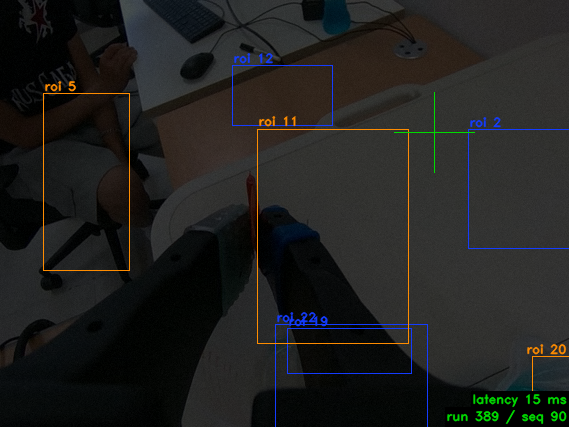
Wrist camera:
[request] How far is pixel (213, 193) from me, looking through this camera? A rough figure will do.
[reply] 14 in
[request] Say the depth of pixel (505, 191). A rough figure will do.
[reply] 12 in
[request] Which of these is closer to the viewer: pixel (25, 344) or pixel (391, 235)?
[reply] pixel (391, 235)
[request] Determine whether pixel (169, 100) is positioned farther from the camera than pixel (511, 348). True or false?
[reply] true
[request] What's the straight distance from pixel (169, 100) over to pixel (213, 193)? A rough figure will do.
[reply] 22 in
